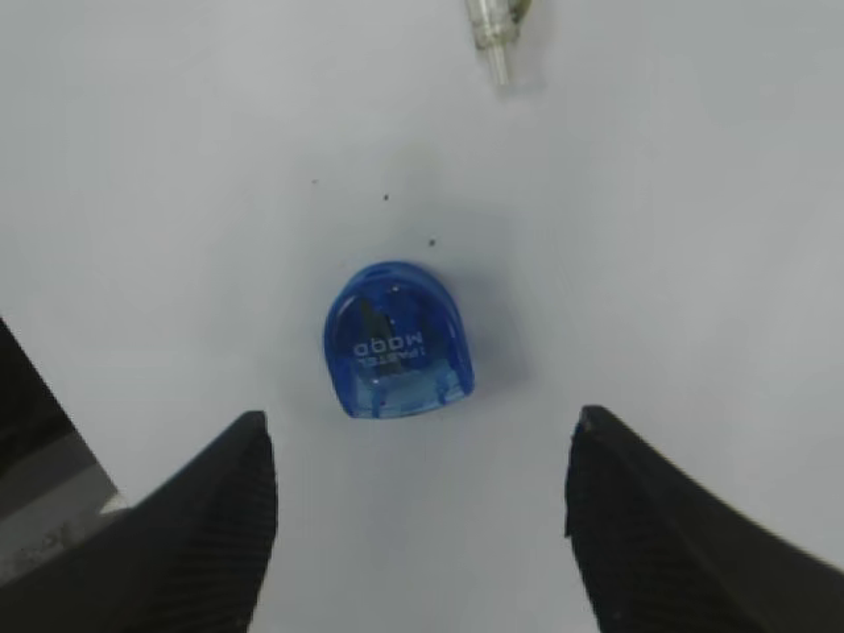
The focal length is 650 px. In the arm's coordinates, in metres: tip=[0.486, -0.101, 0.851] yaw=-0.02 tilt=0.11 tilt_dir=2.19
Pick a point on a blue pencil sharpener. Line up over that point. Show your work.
Blue pencil sharpener: at (397, 340)
Where the gripper would land: (427, 332)
Error right in the picture ≈ -0.008 m
Error up in the picture ≈ -0.002 m
Picture right, in the arm's axes = (cos(yaw), sin(yaw)) = (cos(-0.02), sin(-0.02)) = (1.000, -0.020)
Picture up, in the arm's axes = (-sin(yaw), cos(yaw)) = (0.020, 1.000)
Move = error right × picture right + error up × picture up = -0.008 × (1.000, -0.020) + (-0.002) × (0.020, 1.000) = (-0.008, -0.002) m
Target = tip + move = (0.486, -0.101) + (-0.008, -0.002) = (0.478, -0.103) m
Distance to move = √((-0.008)² + (-0.002)²) = 0.008 m
Lined up before the move (within 0.02 m)? 0.008 < 0.02, so yes
